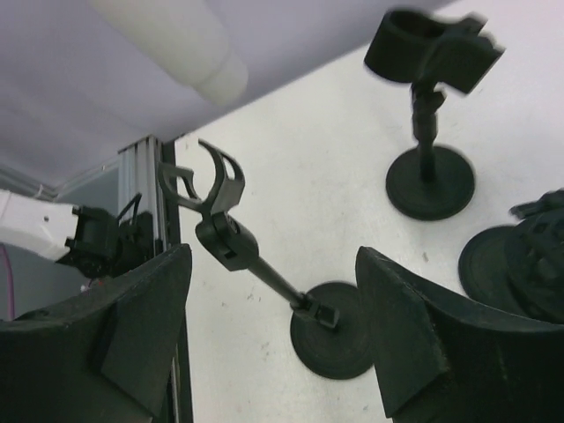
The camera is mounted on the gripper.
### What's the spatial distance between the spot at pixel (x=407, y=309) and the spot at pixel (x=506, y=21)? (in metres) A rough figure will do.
~0.61m

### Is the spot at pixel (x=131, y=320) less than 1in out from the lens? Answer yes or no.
No

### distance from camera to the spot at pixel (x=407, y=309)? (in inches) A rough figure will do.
~4in

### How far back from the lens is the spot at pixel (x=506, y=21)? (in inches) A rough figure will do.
~20in

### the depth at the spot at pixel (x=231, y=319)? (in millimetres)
~487mm

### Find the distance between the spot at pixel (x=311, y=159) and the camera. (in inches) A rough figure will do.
~22in

